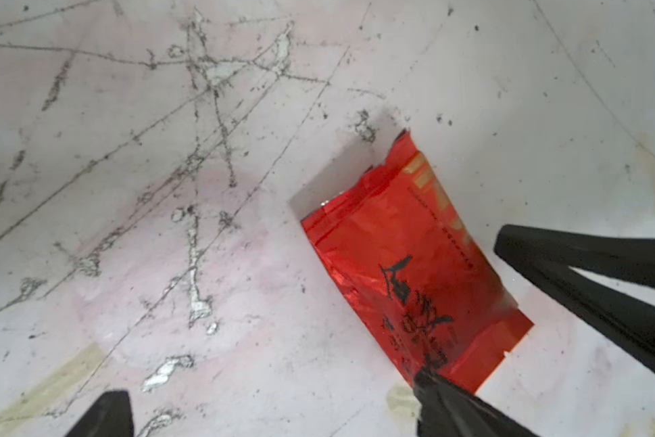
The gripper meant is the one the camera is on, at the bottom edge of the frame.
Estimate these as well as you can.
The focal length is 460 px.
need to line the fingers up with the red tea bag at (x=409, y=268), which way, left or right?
Right, judging by the image.
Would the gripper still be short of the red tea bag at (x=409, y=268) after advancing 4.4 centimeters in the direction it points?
Yes
